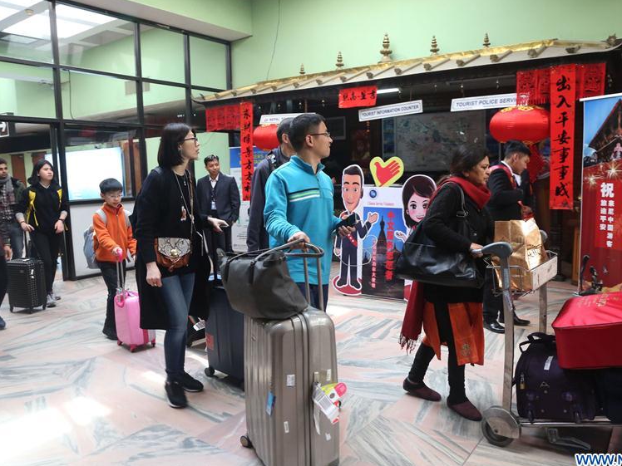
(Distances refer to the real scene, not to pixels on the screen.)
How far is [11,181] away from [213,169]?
2.29 metres

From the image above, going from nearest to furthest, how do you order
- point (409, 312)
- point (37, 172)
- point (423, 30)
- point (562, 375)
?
point (562, 375) → point (409, 312) → point (37, 172) → point (423, 30)

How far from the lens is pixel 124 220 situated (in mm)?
4159

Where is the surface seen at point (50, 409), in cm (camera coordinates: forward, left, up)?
(288, 148, -101)

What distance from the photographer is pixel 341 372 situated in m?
3.27

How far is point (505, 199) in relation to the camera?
3711 millimetres

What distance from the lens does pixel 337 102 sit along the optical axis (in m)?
7.86

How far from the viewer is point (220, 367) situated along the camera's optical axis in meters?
3.20

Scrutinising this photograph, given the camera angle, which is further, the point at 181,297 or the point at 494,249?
the point at 181,297

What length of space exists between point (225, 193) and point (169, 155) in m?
3.32

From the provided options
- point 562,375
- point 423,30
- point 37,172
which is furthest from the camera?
point 423,30

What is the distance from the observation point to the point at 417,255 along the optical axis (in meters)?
2.44

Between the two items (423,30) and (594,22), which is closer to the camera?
(594,22)

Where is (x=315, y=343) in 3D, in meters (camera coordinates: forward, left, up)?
(1.96, -0.02, -0.44)

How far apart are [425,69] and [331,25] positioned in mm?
3119

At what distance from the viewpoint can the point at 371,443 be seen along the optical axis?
2369mm

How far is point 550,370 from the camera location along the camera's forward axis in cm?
215

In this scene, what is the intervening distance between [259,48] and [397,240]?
5.23 metres

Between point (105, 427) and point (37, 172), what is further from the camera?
point (37, 172)

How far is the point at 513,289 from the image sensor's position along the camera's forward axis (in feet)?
8.99

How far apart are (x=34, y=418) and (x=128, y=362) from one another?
847 mm

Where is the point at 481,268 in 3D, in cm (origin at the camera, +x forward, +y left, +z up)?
(246, -86, -18)

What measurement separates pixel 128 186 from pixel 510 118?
547 centimetres
